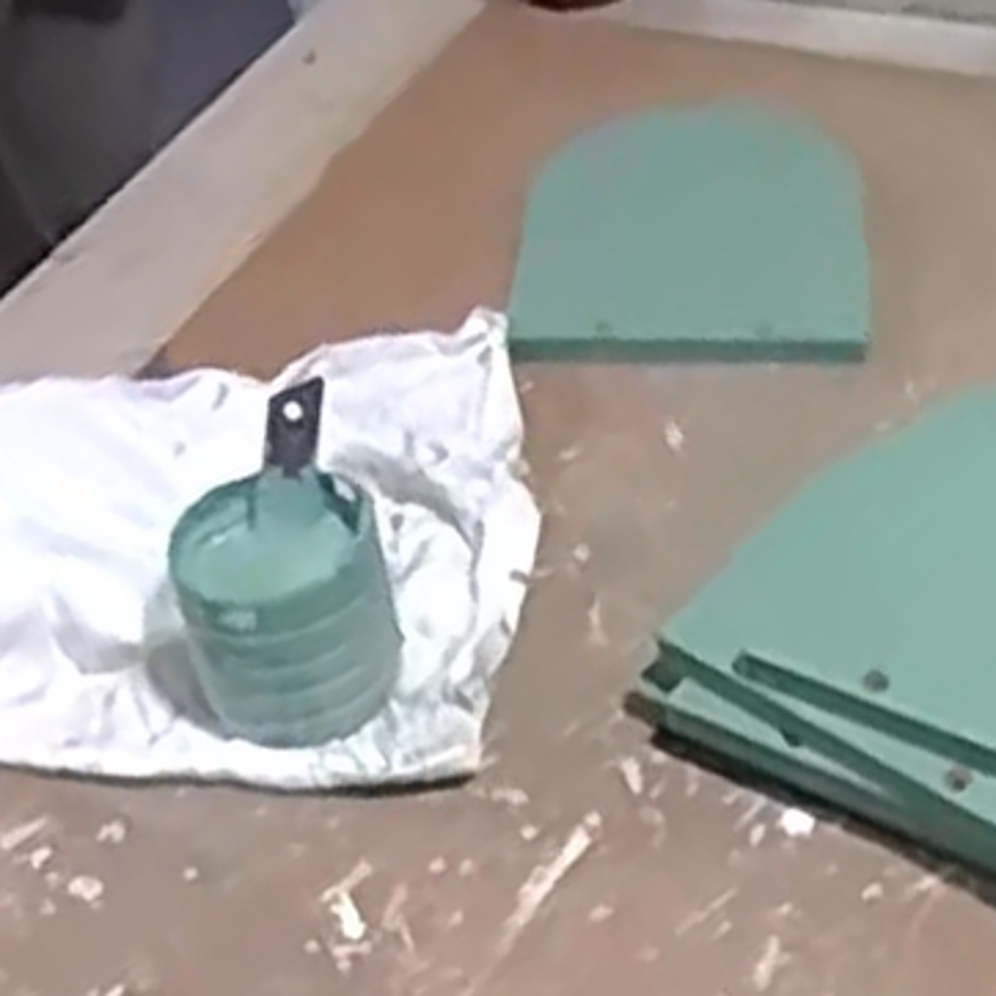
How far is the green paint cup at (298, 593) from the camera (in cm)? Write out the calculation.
Edges: (280, 471), (280, 746)
True size ≈ 8.6 cm
Size in the image = 746 - 471 = 275 px
Focal length ≈ 1910 px
Depth = focal length × true size / size in the image = 1910 × 8.6 / 275 = 59.7 cm
